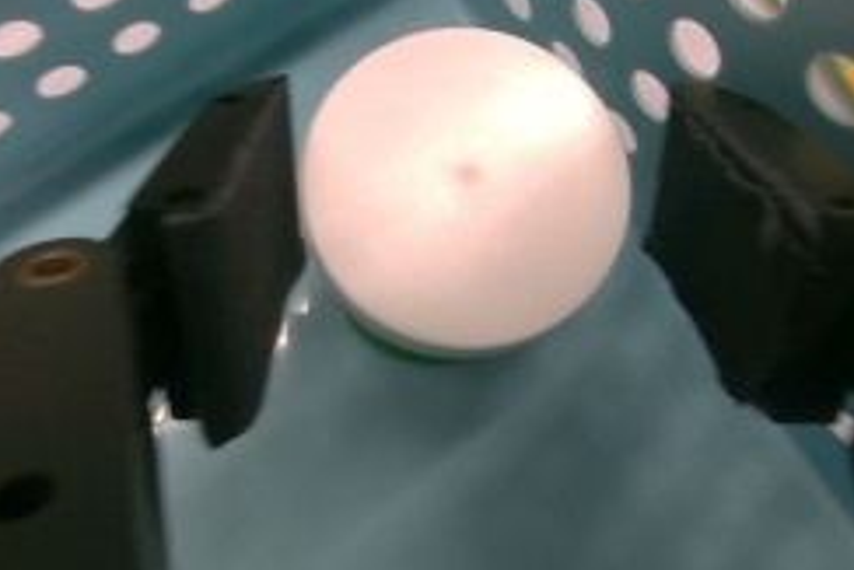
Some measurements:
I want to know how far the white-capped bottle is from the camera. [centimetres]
Around 8.9 cm.
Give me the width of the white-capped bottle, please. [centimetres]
Around 3.9 cm.
